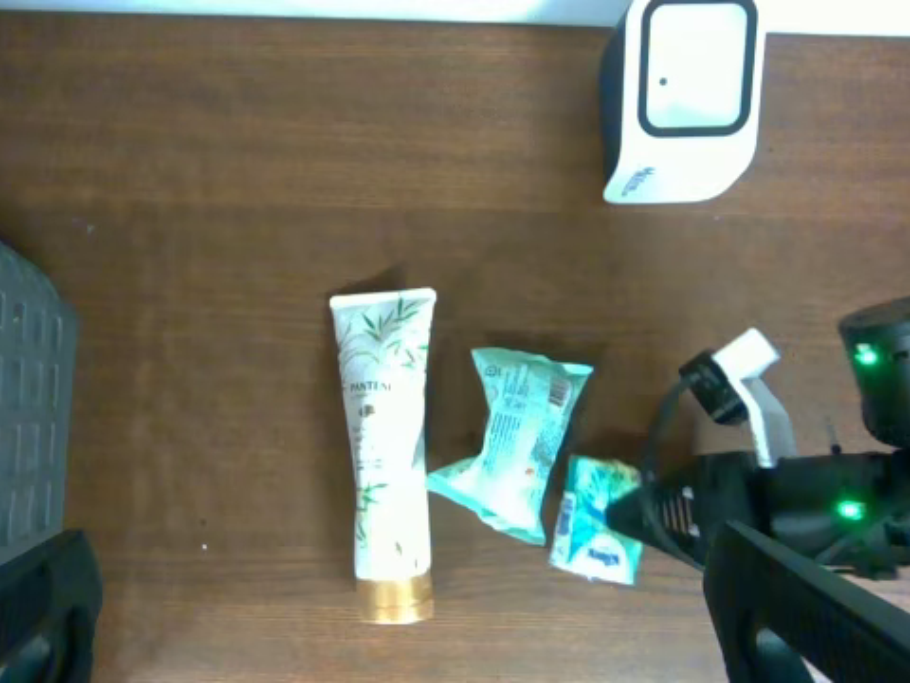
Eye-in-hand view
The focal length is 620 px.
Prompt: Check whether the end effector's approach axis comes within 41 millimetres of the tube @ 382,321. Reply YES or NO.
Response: NO

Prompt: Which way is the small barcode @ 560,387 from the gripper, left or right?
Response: Should be right.

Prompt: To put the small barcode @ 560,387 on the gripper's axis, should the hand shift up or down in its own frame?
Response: Move down.

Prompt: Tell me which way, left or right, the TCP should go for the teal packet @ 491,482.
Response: Hmm, right.

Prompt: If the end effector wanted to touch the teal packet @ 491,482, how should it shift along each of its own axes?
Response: It's 52 millimetres to the right, 174 millimetres down and 234 millimetres forward in the gripper's frame.

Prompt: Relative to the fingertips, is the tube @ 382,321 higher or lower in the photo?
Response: In the photo, the tube @ 382,321 appears higher than the fingertips.

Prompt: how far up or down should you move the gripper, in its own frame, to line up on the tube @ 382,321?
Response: The TCP, moving up or down in the gripper's frame to center on the tube @ 382,321, needs to go 97 millimetres down.

